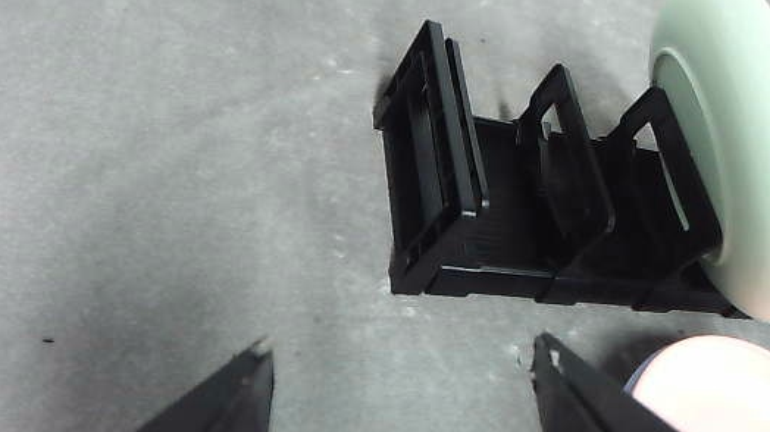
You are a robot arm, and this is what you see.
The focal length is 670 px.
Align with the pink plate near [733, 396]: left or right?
Hmm, right.

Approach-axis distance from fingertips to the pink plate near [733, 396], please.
About 20.9 cm along the axis.

